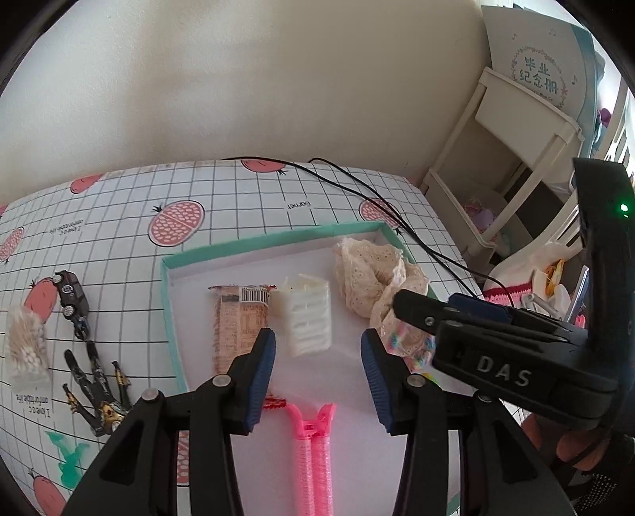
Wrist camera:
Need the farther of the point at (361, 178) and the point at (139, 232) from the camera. The point at (361, 178).
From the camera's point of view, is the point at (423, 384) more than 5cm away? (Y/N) Y.
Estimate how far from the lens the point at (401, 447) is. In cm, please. 15.8cm.
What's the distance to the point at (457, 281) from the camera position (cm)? 29.0cm.
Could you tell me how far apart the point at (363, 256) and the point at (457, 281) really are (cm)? 16.5cm.
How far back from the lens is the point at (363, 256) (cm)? 21.9cm.
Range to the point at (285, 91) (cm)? 29.8cm.
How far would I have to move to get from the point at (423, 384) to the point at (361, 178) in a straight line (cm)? 34.6cm.
